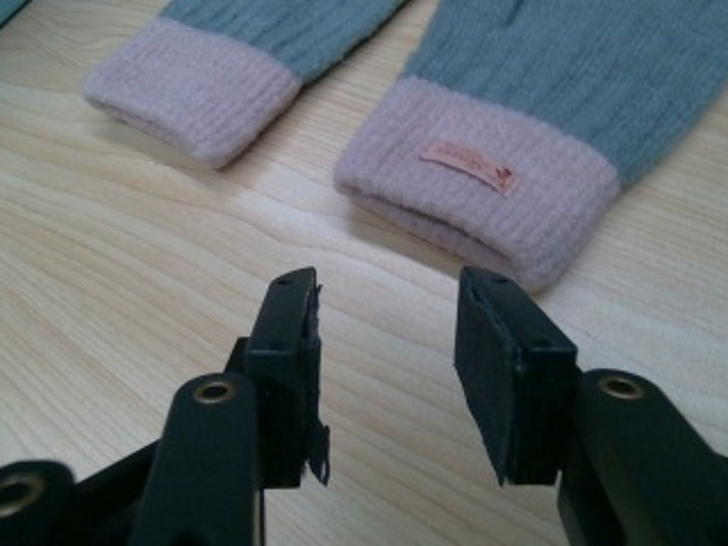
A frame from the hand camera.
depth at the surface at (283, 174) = 19 centimeters
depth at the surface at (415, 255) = 17 centimeters
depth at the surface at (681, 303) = 15 centimeters
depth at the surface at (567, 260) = 15 centimeters
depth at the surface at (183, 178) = 19 centimeters
